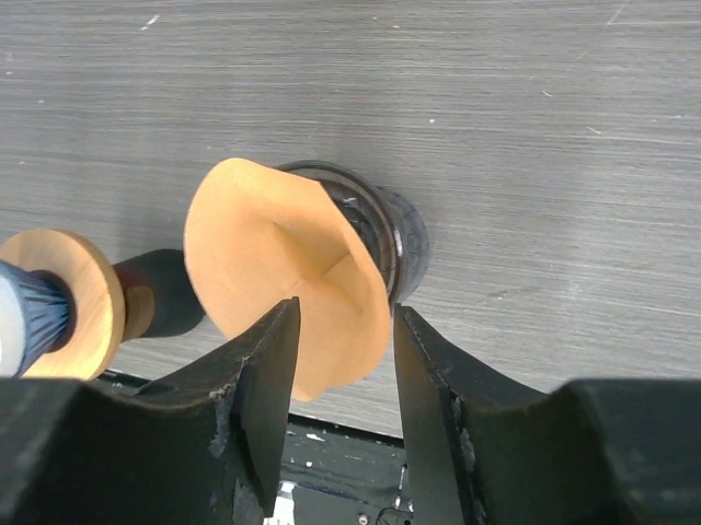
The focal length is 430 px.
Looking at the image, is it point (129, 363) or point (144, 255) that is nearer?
point (144, 255)

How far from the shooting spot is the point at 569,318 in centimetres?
35.7

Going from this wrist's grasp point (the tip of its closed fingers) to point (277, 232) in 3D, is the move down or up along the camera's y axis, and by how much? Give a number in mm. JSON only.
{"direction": "up", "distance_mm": 33}

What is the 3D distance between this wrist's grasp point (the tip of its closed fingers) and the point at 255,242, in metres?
0.09

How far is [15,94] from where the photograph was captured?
47.9cm

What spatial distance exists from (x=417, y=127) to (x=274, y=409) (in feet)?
1.07

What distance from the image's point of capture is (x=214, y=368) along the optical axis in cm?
8.6

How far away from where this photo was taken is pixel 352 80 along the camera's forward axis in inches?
15.35

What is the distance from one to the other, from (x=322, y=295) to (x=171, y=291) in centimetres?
23.0

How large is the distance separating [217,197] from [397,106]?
22.6cm

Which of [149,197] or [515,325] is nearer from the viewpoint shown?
[515,325]

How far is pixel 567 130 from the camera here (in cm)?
35.0

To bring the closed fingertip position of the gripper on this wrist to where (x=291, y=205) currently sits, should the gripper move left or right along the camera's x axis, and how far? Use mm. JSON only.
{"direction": "left", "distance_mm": 25}

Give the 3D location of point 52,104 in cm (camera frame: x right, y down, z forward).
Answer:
(-33.2, -17.5, 46.9)

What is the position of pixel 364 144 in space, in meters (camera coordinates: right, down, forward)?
(0.011, -0.107, 0.390)

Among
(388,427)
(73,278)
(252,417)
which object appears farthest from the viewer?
(388,427)

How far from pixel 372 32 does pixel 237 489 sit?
39.7 centimetres

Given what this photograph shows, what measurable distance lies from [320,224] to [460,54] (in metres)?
0.26

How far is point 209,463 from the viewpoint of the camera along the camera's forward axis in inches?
2.38

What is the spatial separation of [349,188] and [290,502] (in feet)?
1.12

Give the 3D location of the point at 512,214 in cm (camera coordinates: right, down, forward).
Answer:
(13.6, -4.0, 36.4)

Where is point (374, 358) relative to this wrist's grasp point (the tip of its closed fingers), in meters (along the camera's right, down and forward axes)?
(0.012, 0.024, 0.037)

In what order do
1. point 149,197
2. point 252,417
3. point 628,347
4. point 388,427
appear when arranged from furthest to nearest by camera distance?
point 149,197, point 388,427, point 628,347, point 252,417

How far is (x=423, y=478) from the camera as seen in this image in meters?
0.08

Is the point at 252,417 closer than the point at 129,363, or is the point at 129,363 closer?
the point at 252,417

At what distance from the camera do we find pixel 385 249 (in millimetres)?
221

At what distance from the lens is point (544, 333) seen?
362 mm
